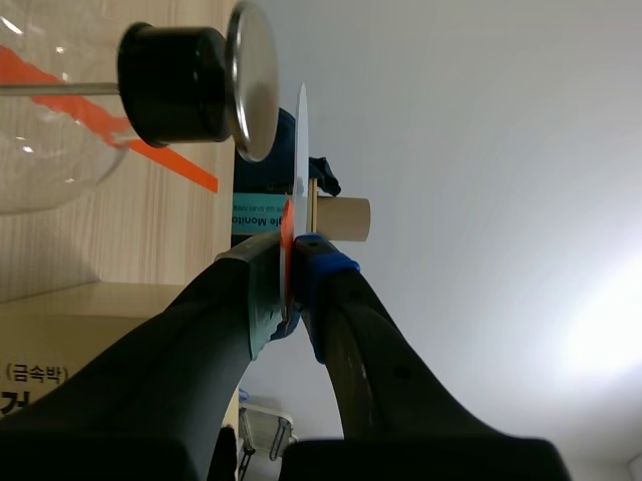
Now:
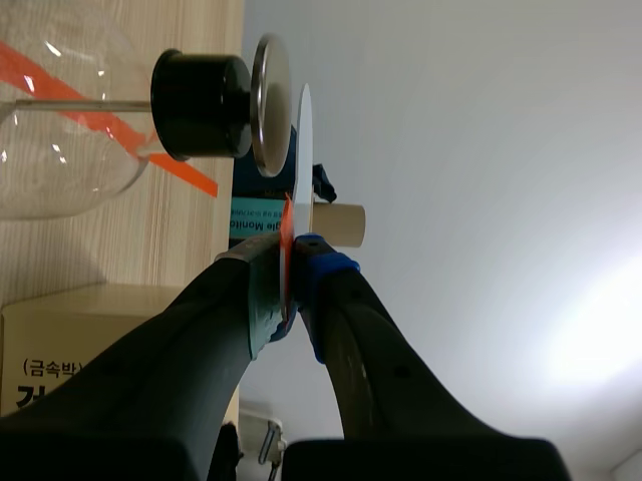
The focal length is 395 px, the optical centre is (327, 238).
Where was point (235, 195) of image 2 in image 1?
[237, 191]
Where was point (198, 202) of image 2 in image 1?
[196, 198]
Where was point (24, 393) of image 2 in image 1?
[8, 399]
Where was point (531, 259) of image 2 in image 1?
[541, 250]
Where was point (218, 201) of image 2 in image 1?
[218, 197]
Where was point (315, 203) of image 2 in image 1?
[319, 197]
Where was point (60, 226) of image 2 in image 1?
[47, 224]
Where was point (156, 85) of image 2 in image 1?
[124, 61]
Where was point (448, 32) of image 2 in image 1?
[453, 19]
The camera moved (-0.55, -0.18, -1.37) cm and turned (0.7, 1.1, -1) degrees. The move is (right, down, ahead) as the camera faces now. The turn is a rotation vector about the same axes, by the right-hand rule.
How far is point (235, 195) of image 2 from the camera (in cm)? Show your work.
Match in image 1: (237, 191)
Lens distortion: small
Without the rotation = (237, 191) rotated by (-0.7, -1.1, 1) degrees = (230, 194)
Parallax in x = 230 - 235 = -5 px, too small to triangulate
Depth ≈ 64.9 cm
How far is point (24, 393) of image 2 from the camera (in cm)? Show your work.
Match in image 1: (8, 399)
Lens distortion: too large to triangulate
Depth ≈ 20.1 cm
